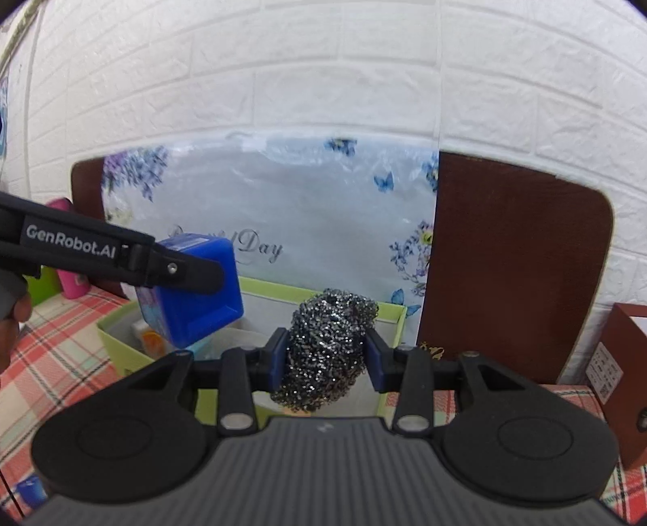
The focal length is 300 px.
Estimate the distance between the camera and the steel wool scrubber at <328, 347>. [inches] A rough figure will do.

5 inches

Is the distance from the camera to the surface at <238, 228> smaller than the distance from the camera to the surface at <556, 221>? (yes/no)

no

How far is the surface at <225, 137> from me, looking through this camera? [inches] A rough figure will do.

12 inches

